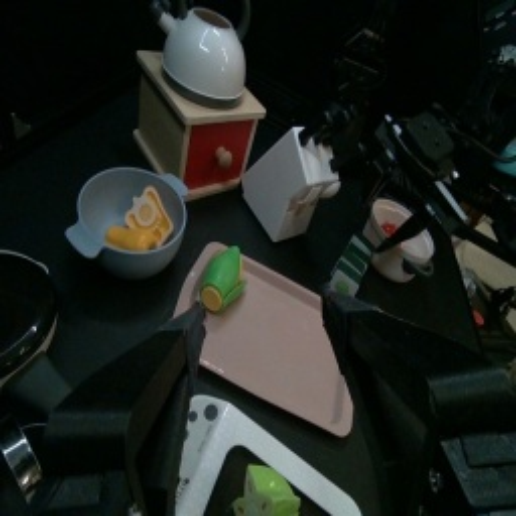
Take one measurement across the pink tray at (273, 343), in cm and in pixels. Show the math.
True size: about 15.7 cm
Edges: (266, 397), (316, 296)
Size in the image = sqrt((316 - 266)^2 + (397 - 296)^2) = 113 px
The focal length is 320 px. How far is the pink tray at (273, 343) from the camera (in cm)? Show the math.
Distance = focal length * true size / size in the image = 320 * 15.7 / 113 = 44.5 cm
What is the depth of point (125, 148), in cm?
56.0
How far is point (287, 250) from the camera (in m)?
0.542
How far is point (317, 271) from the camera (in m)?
0.538
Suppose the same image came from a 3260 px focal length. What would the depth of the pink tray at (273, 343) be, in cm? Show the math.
Distance = focal length * true size / size in the image = 3260 * 15.7 / 113 = 452.9 cm
